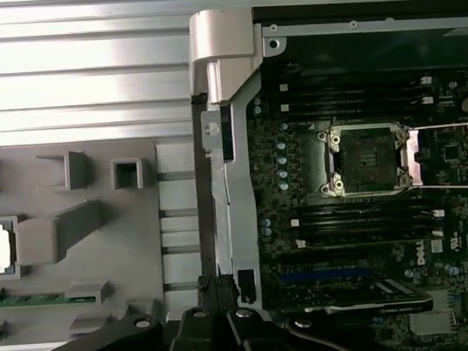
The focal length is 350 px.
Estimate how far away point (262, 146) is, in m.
0.357
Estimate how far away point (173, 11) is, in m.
0.381
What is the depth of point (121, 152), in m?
0.371
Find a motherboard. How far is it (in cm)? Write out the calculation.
Position in the image: (361, 158)
Edge pixels: (360, 73), (360, 327)
Apparent size = 327 − 73 = 254 px
True size ≈ 26.2 cm
Distance from the camera = focal length × true size / apparent size = 350 × 26.2 / 254 = 36.1 cm
